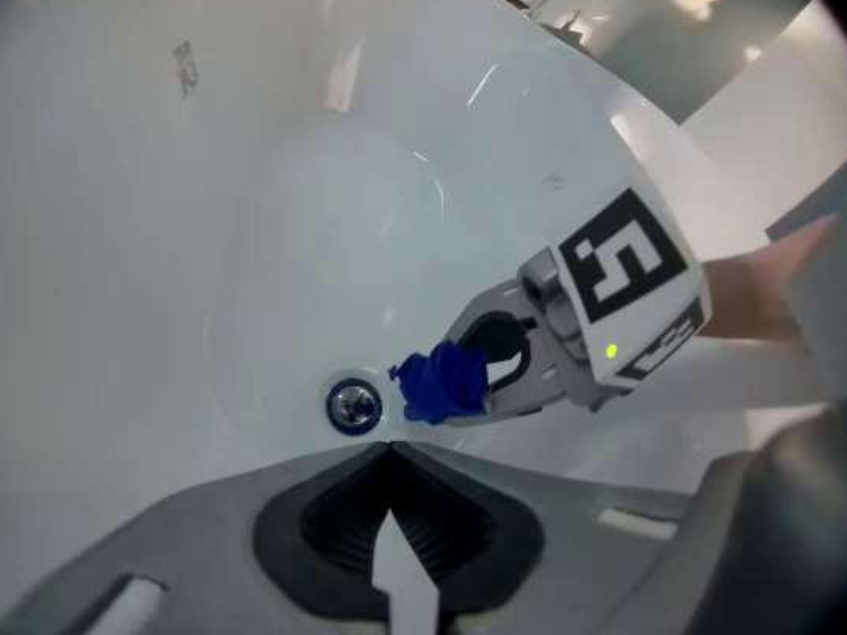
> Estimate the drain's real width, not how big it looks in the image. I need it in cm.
Approx. 5.8 cm
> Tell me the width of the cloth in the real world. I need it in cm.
Approx. 6.6 cm
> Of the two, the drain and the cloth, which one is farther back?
The drain
